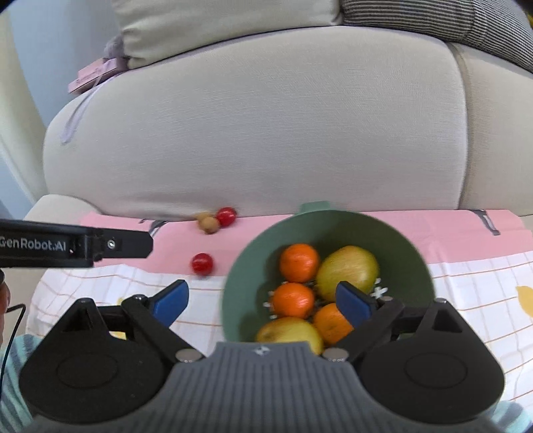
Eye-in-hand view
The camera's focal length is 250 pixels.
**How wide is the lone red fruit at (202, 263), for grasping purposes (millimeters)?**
Roughly 33 mm.

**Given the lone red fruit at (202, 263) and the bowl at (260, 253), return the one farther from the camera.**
I think the lone red fruit.

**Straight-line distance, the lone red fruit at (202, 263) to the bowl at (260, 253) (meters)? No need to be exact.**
I get 0.10 m.

